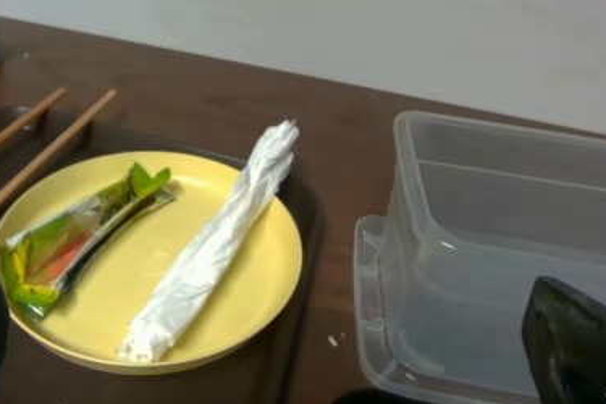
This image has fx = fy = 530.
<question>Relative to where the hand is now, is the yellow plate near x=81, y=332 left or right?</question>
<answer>left</answer>
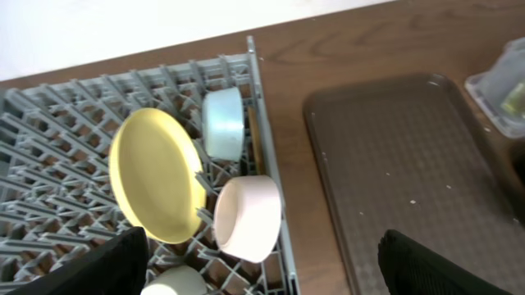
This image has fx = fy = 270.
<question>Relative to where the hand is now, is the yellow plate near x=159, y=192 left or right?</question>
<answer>left</answer>
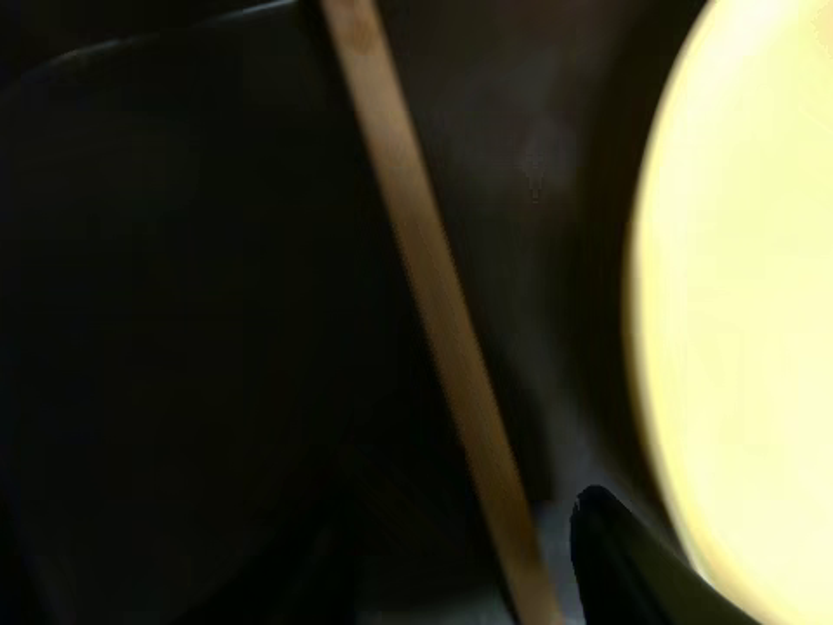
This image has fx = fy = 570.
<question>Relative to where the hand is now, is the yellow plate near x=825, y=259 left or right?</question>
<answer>right</answer>
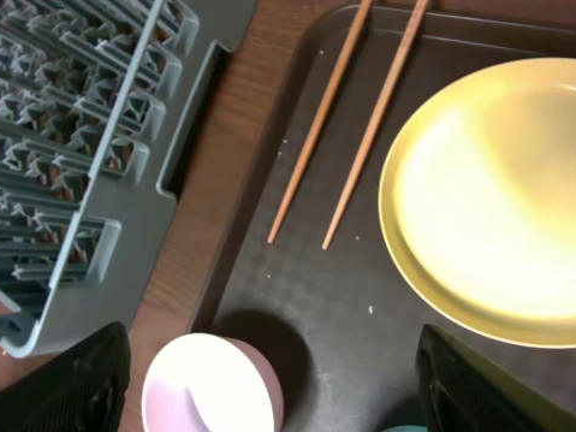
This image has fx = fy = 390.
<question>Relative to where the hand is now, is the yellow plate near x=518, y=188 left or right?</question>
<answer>right</answer>
